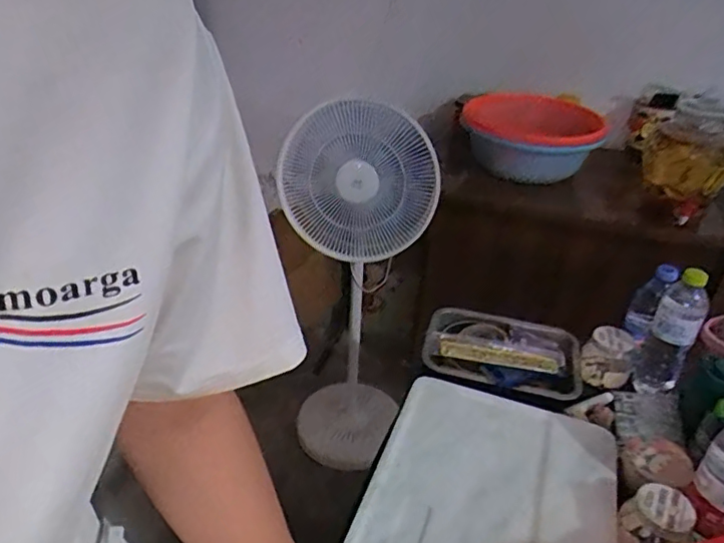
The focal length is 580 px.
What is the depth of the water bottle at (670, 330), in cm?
88.3
